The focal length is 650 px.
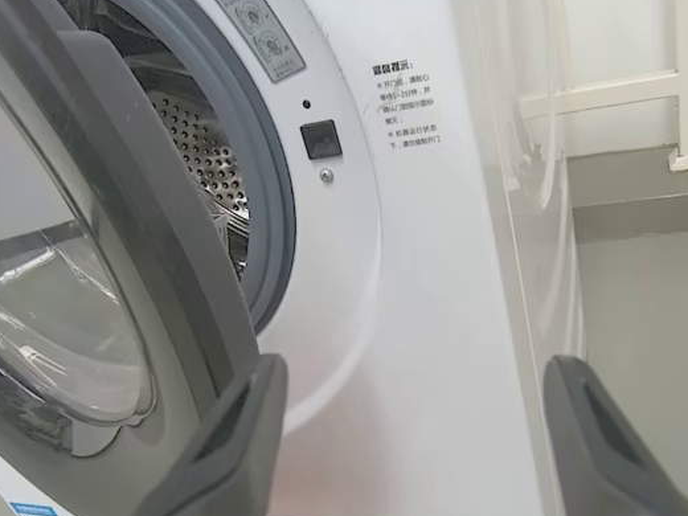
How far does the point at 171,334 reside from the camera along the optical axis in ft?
0.843

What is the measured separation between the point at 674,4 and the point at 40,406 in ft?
3.129

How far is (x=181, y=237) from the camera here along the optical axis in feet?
0.791

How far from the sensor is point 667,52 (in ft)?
3.107

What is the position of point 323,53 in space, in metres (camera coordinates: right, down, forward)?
(-0.010, -0.108, 0.345)

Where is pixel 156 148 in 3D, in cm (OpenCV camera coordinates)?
(-6.8, -3.9, 24.0)

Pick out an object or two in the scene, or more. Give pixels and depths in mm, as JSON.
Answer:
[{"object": "grey gasket", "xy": [263, 176], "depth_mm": 398}]

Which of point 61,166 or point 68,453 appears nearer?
point 61,166

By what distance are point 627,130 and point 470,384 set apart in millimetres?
803

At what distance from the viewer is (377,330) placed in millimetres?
404

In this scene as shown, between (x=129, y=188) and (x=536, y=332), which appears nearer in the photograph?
(x=129, y=188)

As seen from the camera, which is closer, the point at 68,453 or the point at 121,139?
the point at 121,139

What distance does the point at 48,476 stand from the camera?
50.3cm

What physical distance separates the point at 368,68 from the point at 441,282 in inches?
4.99

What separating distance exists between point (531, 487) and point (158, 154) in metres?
0.329

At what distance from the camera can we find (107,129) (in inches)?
8.88

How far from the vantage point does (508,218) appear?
0.382 m

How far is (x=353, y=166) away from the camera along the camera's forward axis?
0.373 m
